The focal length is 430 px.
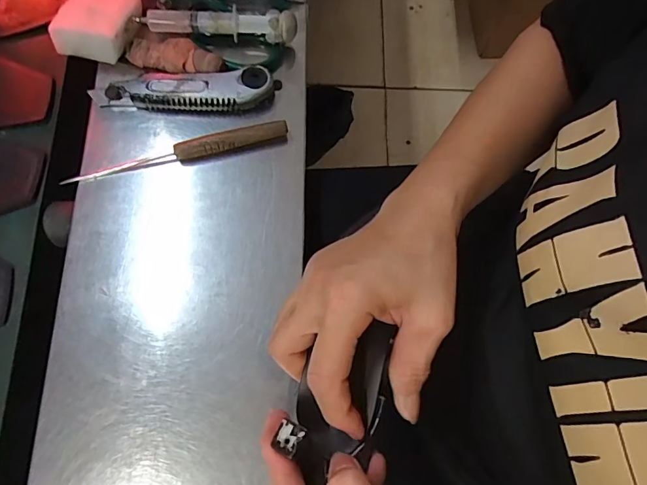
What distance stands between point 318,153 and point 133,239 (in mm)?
541

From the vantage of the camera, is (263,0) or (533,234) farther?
(263,0)

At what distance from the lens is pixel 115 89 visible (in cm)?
39.3

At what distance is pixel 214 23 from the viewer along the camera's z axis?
1.330 ft

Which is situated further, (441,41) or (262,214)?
(441,41)

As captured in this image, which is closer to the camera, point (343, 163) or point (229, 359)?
point (229, 359)

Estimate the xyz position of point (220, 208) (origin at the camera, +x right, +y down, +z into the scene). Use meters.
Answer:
(-0.090, -0.030, 0.377)

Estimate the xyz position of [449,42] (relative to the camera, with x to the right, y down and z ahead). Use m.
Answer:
(0.413, -0.654, 1.416)

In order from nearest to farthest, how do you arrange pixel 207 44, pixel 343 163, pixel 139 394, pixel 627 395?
pixel 627 395, pixel 139 394, pixel 207 44, pixel 343 163

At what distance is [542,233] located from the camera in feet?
0.72

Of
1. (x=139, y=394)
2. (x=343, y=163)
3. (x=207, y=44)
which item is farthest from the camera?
(x=343, y=163)

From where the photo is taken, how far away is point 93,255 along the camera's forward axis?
0.36m

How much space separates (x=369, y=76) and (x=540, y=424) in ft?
4.90

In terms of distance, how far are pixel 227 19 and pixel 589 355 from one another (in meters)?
0.39

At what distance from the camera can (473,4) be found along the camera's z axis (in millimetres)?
1212

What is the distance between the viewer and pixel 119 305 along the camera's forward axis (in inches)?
13.81

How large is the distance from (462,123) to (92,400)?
0.34m

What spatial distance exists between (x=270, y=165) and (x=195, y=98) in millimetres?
89

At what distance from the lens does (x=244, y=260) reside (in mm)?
367

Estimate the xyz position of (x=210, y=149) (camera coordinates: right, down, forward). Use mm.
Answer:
(-99, -82, 382)

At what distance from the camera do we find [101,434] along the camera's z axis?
0.32 m

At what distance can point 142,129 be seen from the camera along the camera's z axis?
1.315 ft

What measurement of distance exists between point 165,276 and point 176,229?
41 mm
